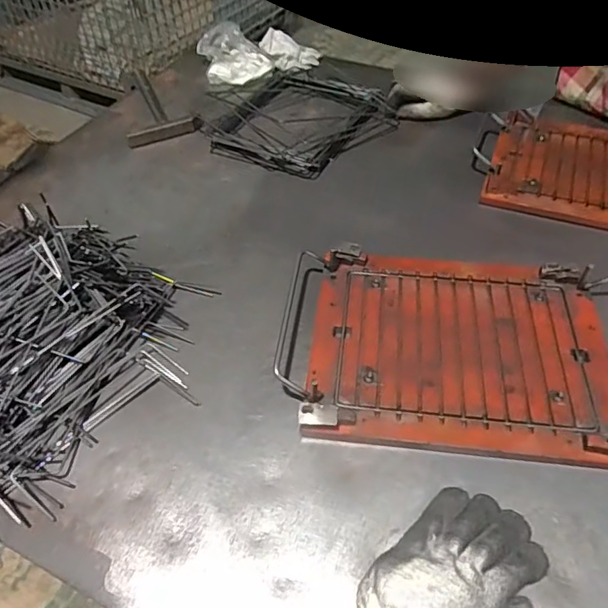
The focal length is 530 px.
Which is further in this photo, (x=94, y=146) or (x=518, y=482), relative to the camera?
(x=94, y=146)

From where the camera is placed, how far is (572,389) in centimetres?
51.2

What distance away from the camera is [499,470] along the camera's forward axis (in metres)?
0.466

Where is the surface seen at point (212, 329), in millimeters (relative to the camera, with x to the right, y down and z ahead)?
(-102, 28, 590)

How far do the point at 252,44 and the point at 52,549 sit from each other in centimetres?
89.4

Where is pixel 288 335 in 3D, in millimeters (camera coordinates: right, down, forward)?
(-17, 34, 575)

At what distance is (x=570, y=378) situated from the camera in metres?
0.520

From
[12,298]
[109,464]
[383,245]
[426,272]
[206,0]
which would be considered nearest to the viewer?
[109,464]

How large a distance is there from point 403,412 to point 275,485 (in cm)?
13.7

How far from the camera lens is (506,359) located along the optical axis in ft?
1.755

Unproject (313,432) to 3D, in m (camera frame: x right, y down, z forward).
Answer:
(0.008, 0.120, 0.491)

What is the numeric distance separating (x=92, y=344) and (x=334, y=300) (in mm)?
266

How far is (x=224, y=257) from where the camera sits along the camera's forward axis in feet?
2.186

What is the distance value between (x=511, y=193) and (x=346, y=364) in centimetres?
36.0

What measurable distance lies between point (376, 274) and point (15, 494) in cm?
43.0

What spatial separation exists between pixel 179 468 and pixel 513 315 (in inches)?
14.93

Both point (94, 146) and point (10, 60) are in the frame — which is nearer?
point (94, 146)

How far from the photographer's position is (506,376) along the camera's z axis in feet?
1.711

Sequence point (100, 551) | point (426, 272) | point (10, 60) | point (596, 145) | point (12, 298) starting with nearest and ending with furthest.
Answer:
point (100, 551) → point (12, 298) → point (426, 272) → point (596, 145) → point (10, 60)

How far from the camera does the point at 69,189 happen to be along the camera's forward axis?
2.497 ft

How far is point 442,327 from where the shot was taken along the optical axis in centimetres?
56.2

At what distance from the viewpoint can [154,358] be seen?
555 millimetres

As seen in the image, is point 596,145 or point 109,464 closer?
point 109,464
